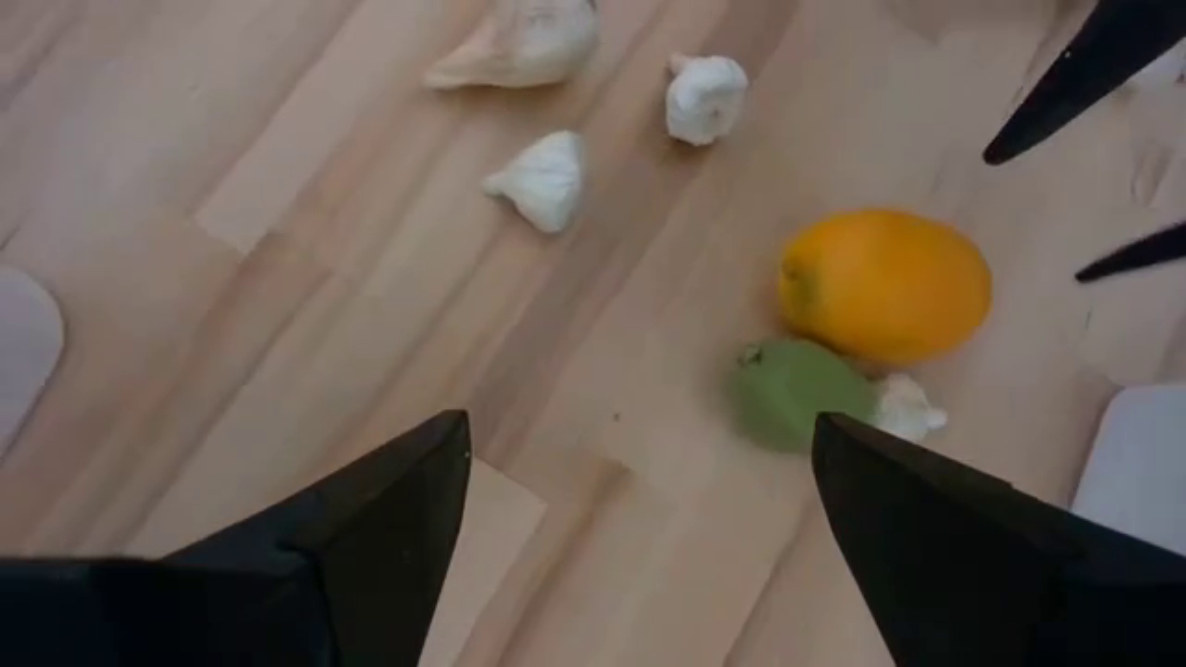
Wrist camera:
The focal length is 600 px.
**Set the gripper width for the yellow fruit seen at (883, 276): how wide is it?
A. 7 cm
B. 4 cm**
A.

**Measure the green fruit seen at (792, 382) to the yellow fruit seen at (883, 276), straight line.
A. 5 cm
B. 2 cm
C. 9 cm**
A.

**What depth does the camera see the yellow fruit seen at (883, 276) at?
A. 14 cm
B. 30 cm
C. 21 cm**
C.

